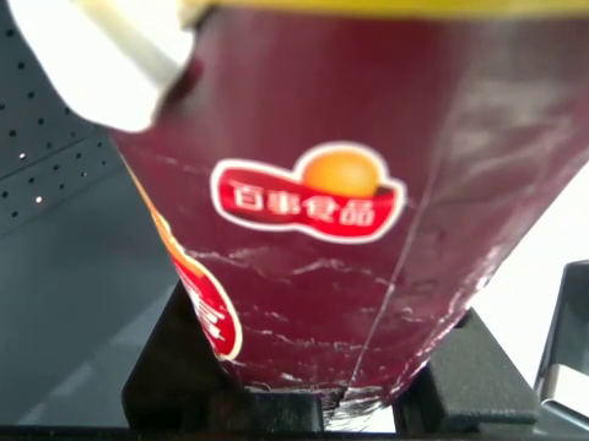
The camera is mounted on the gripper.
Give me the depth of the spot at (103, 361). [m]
0.279 meters

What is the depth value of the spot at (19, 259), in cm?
31.9 centimeters

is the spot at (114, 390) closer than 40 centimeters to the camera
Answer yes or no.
Yes

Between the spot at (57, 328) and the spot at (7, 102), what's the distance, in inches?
7.1 inches

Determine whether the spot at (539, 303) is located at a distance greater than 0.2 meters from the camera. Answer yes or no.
Yes

